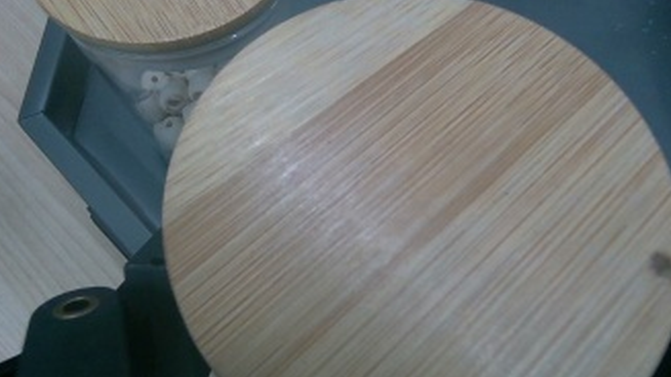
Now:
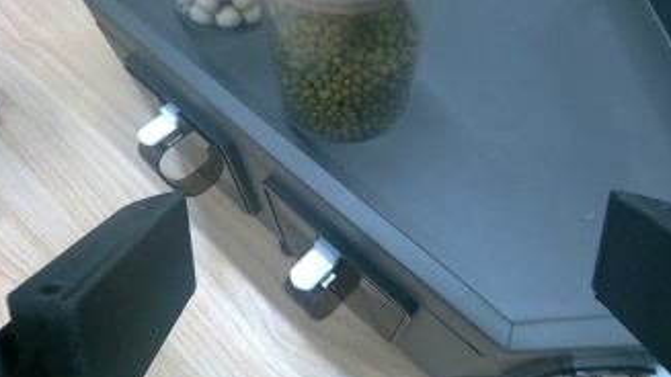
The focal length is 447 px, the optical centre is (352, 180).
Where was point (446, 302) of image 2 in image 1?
out of view
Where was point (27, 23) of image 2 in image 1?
out of view
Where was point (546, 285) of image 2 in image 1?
out of view
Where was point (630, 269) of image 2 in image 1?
on the gripper
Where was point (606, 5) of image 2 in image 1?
out of view
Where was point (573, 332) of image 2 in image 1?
out of view
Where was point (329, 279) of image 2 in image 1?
out of view
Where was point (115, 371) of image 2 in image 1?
on the gripper
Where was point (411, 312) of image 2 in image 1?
out of view
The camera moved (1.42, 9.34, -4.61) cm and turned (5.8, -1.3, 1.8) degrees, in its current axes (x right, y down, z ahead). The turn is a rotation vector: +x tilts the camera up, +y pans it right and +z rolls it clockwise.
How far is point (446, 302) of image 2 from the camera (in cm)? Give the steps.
Match in image 1: out of view, so can't triangulate
Depth by eye ≈ 14.2 cm
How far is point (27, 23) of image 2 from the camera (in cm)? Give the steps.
Match in image 1: out of view, so can't triangulate
Depth by eye ≈ 39.9 cm
